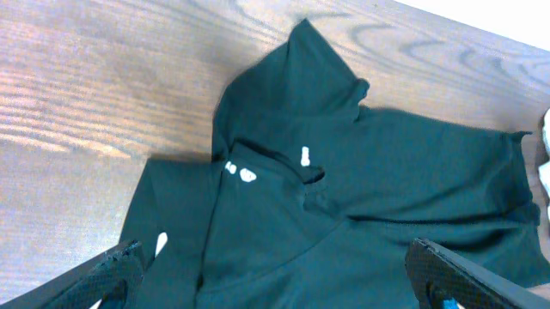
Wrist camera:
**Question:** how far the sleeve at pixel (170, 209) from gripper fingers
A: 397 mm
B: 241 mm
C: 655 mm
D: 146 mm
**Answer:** B: 241 mm

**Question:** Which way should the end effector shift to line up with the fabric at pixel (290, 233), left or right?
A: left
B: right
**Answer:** B: right

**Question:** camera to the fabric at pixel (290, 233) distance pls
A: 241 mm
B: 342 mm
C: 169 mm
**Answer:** B: 342 mm

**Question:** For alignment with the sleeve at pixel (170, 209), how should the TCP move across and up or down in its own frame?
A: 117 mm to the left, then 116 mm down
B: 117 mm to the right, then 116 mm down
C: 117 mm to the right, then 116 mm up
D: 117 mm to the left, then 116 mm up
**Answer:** A: 117 mm to the left, then 116 mm down

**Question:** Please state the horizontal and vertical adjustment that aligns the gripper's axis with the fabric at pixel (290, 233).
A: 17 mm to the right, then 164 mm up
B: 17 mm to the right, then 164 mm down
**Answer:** B: 17 mm to the right, then 164 mm down

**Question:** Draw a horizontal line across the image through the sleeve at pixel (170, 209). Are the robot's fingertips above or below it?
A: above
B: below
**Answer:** B: below

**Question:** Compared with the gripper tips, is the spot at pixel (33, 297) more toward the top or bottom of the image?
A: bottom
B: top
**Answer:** A: bottom

